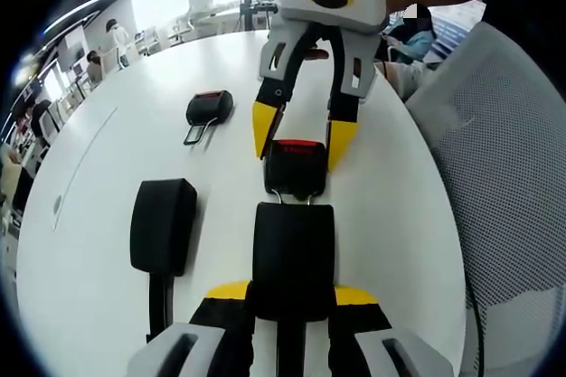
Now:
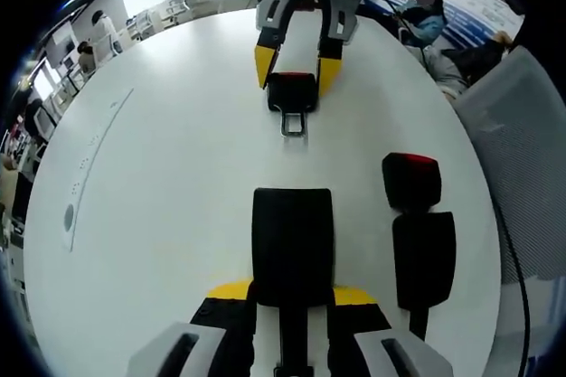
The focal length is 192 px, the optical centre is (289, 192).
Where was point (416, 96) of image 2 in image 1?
hidden
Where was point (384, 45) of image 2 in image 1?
hidden
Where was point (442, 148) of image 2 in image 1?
[370, 145]
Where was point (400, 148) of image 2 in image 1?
hidden
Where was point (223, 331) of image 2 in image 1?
on the gripper
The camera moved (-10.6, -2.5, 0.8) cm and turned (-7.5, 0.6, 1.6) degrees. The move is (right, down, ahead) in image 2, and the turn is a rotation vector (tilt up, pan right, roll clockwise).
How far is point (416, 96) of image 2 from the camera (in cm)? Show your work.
Same point in image 1: hidden, so can't triangulate
Depth ≈ 21.5 cm
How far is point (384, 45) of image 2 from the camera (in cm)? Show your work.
Same point in image 1: hidden, so can't triangulate
Depth ≈ 28.5 cm
